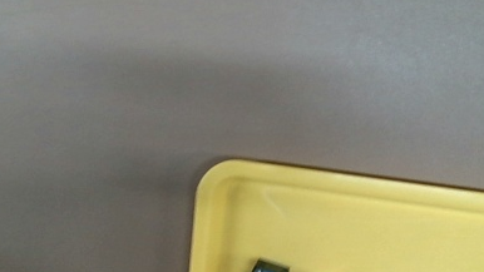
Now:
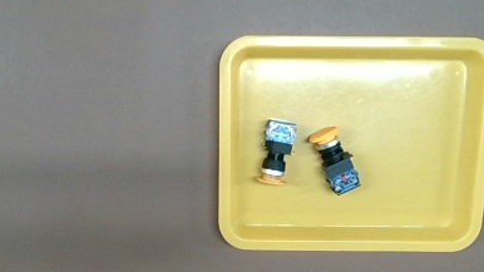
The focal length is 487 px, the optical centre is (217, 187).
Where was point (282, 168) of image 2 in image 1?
out of view
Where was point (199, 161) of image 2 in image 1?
out of view
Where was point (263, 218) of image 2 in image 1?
out of view
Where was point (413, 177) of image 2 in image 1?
out of view
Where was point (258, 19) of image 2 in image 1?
[259, 132]
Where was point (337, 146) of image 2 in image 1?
out of view
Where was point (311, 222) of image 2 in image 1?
out of view
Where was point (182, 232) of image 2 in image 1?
out of view
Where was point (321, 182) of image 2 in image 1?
out of view
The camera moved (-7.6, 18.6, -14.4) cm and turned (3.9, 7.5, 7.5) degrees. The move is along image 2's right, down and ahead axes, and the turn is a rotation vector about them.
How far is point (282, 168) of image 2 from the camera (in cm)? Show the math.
Same point in image 1: out of view, so can't triangulate
Depth ≈ 60.3 cm
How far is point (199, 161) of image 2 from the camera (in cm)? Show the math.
Same point in image 1: out of view, so can't triangulate
Depth ≈ 63.0 cm
